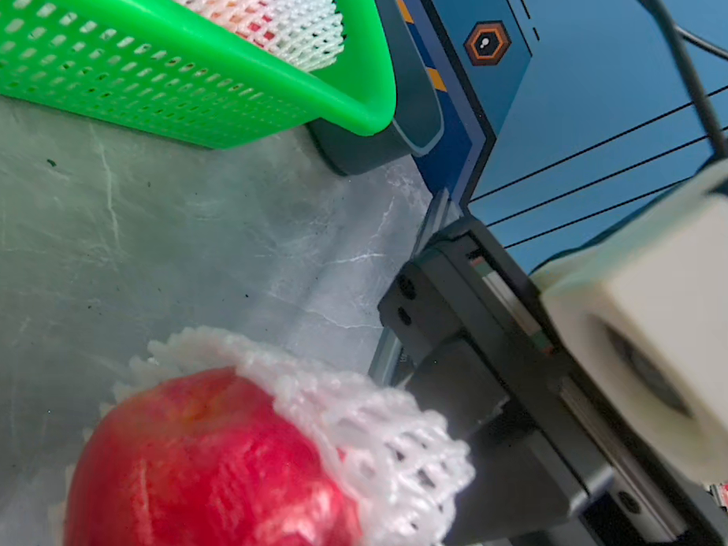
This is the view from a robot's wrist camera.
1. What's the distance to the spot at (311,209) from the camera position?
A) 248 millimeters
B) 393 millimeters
B
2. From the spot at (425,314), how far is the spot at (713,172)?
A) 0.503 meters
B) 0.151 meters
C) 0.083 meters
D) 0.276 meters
C
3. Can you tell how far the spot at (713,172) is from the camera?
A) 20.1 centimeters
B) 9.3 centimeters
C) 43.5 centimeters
B
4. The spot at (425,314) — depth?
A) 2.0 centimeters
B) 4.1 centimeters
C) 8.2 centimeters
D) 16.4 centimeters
D
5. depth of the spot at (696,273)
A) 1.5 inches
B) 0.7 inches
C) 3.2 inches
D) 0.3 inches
C
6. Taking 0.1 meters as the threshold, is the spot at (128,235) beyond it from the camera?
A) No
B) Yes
B
